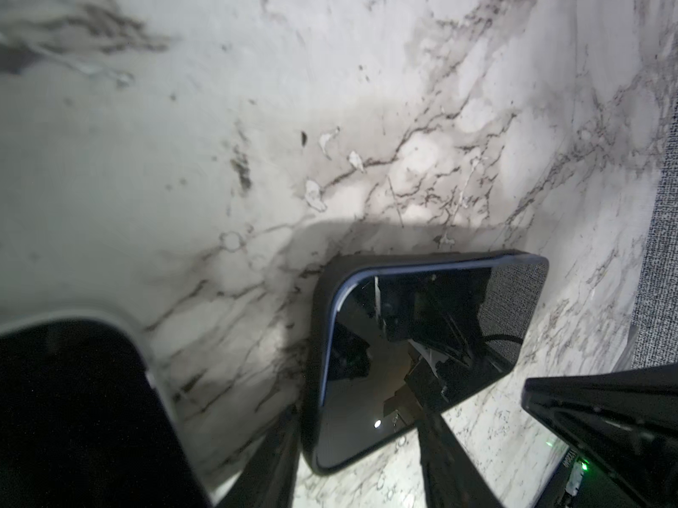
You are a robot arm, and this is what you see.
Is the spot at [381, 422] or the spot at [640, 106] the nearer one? spot at [381, 422]
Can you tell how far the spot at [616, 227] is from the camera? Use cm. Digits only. 27.9
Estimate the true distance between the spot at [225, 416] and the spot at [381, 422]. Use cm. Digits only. 5.5
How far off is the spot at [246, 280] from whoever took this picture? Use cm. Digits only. 8.1
